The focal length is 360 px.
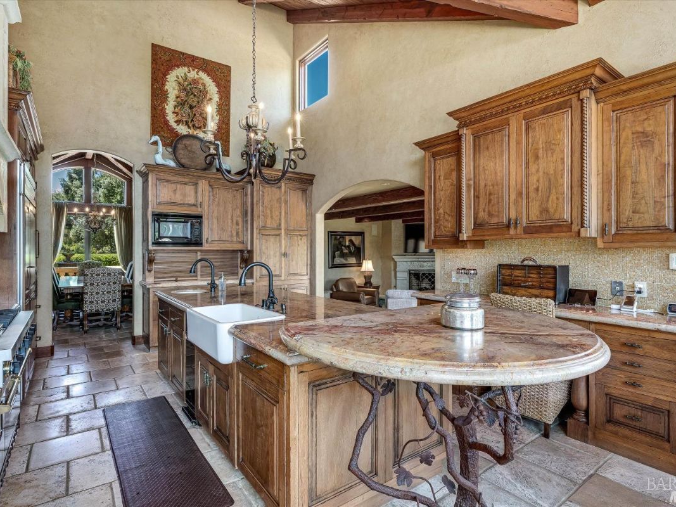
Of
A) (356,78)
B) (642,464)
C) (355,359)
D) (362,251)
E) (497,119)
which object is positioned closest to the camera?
(355,359)

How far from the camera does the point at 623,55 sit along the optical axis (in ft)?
8.52

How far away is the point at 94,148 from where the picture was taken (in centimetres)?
464

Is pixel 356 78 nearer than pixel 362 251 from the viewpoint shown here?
Yes

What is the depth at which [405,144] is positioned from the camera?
13.7 ft

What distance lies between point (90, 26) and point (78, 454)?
199 inches

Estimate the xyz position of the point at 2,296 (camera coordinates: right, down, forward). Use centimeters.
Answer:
(-240, 31, 255)

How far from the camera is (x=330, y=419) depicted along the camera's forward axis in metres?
1.60

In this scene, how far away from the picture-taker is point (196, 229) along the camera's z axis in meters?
4.94

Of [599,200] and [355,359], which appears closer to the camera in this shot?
[355,359]

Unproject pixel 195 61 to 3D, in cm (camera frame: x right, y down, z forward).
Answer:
(-211, -284, 532)

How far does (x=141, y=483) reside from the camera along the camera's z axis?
79.0 inches

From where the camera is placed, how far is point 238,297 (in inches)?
117

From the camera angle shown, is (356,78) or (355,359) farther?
(356,78)

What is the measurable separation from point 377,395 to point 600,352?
0.73 meters

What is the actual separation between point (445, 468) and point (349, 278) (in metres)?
7.22

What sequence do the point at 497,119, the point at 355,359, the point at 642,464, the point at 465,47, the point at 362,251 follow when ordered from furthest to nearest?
the point at 362,251 → the point at 465,47 → the point at 497,119 → the point at 642,464 → the point at 355,359

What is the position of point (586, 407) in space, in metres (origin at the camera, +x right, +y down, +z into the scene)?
(1.64, 1.02, 2.42)

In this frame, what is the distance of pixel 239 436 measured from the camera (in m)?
1.93

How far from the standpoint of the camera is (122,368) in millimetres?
3976

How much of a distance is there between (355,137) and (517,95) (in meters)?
2.54

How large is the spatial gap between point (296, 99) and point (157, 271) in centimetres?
361

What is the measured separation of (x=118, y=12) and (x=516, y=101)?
17.0 feet
